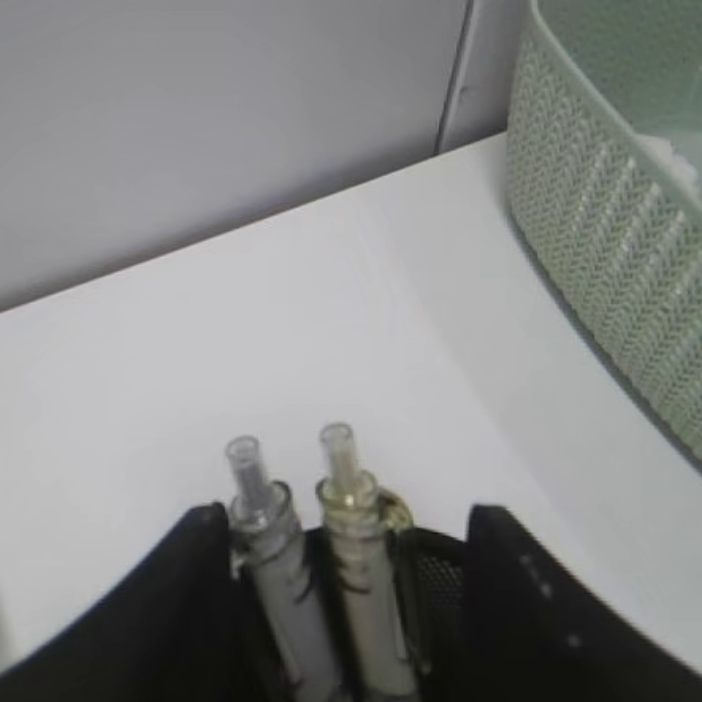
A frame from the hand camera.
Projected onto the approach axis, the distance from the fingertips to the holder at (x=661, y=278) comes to 122 millimeters.
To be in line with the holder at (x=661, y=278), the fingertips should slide 94 millimeters to the right.
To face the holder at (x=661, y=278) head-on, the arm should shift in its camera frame up.
